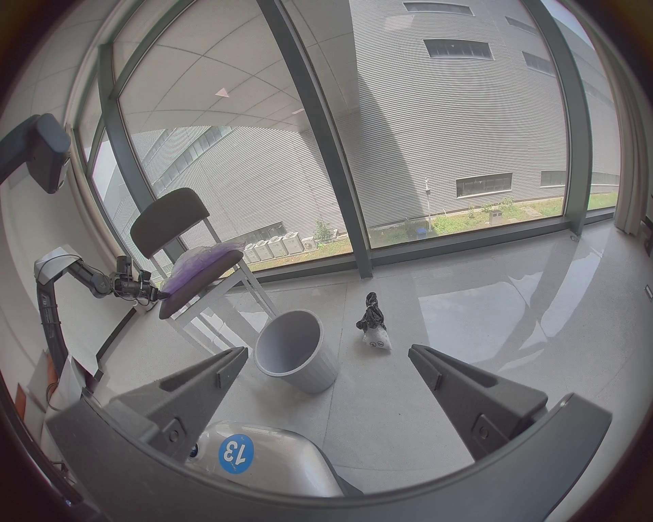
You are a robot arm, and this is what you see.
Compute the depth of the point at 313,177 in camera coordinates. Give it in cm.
I'd say 80.6 centimeters.
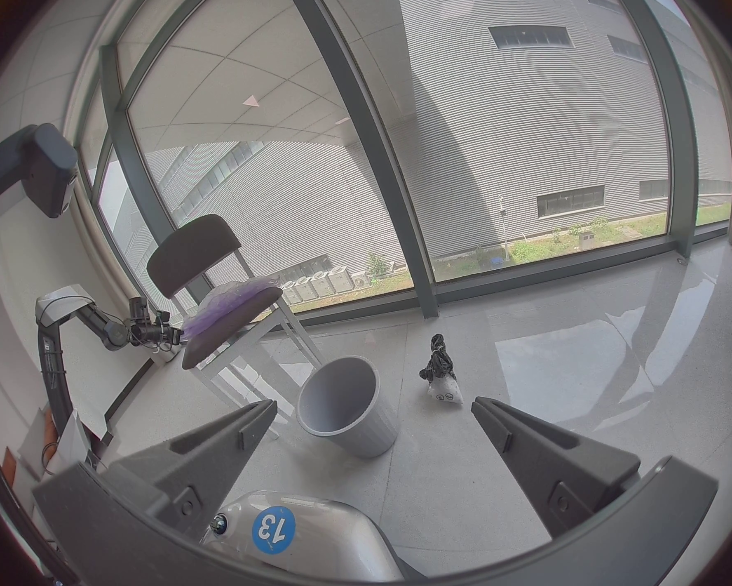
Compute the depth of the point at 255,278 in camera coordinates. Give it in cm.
I'd say 68.6 centimeters.
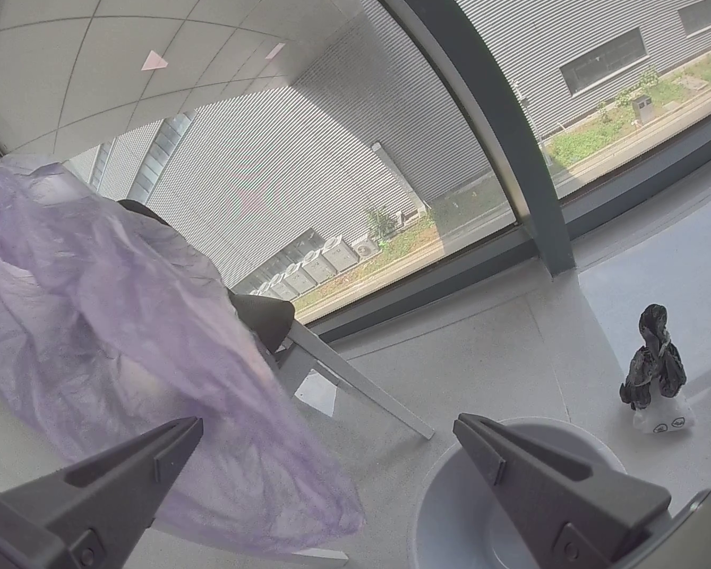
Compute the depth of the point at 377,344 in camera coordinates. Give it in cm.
I'd say 82.9 centimeters.
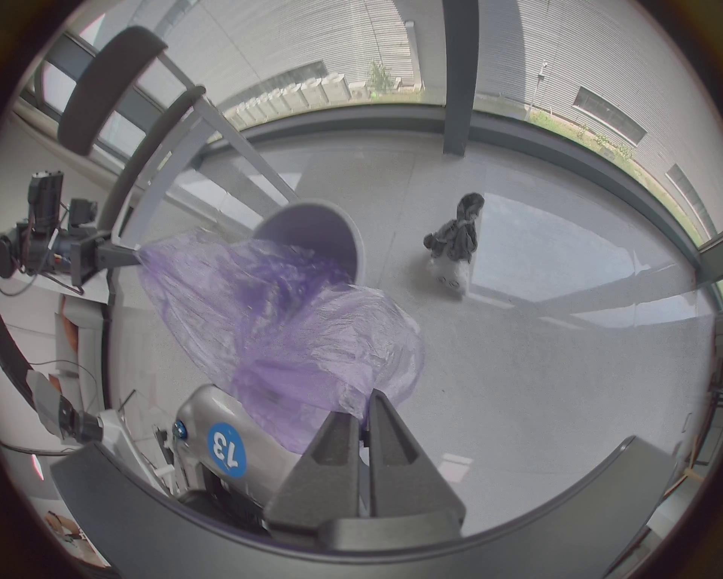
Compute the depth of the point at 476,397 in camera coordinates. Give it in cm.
I'd say 36.2 centimeters.
